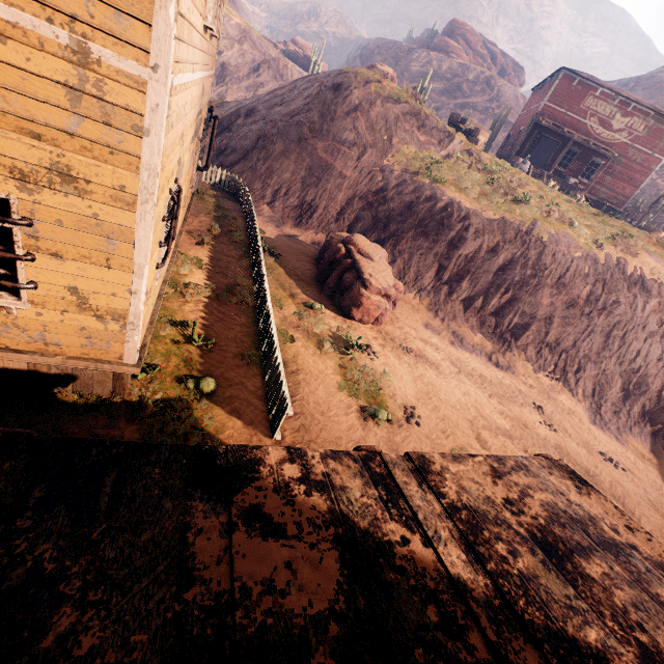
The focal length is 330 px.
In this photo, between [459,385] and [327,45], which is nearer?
[459,385]

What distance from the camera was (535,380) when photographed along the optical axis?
13.6 metres

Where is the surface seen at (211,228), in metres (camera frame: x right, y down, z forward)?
(-4.68, -4.00, 12.85)

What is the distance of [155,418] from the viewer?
5.86 m

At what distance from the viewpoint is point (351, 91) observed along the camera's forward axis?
63.4 feet

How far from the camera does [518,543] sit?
1.91 metres

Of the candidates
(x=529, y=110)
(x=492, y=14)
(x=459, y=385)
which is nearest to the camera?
(x=459, y=385)

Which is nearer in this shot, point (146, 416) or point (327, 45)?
point (146, 416)

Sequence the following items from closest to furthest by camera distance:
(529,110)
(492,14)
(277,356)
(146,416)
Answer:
1. (146,416)
2. (277,356)
3. (529,110)
4. (492,14)

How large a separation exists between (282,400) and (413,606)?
5065mm

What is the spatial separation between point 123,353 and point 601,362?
683 inches

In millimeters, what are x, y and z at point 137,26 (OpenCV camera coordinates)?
(-1844, -2896, 3146)

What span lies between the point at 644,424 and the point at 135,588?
59.8 ft

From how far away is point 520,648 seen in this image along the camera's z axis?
138 cm

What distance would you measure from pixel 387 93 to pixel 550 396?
19545 millimetres

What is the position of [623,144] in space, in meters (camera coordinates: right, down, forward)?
(22.08, -14.21, 25.19)

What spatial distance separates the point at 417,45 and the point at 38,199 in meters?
76.6

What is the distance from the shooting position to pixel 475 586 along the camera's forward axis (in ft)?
5.16

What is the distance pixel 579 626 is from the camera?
1554mm

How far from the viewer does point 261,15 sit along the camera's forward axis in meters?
70.2

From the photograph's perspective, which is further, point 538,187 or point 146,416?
point 538,187

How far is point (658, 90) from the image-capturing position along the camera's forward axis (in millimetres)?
50062

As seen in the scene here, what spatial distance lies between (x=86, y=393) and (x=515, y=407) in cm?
1207
